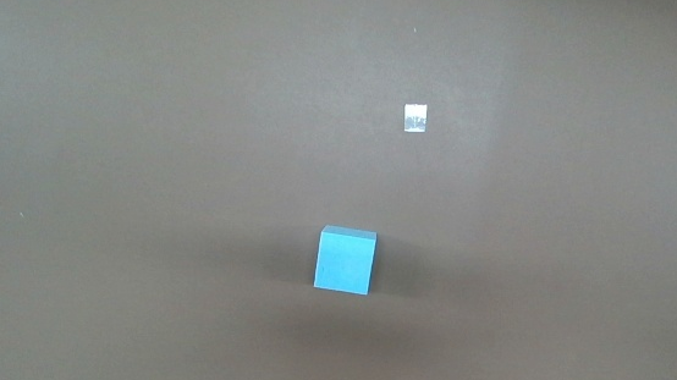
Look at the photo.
Q: Measure the width of the blue block from the image. Report lengths in cm.
A: My estimate is 6.2 cm.
Q: Depth estimate for the blue block, please. Report lengths in cm.
A: About 51.5 cm from the camera.
